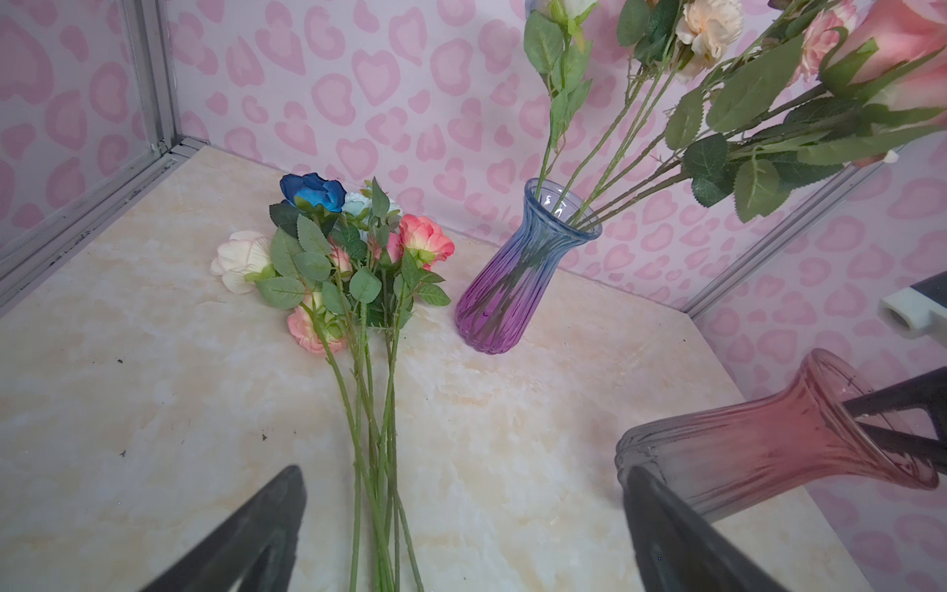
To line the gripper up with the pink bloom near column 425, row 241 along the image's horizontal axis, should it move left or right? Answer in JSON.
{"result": "left"}
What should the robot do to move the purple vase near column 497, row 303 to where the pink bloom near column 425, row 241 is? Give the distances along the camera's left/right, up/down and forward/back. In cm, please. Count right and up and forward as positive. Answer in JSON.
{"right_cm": -9.9, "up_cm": 8.2, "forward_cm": 4.1}
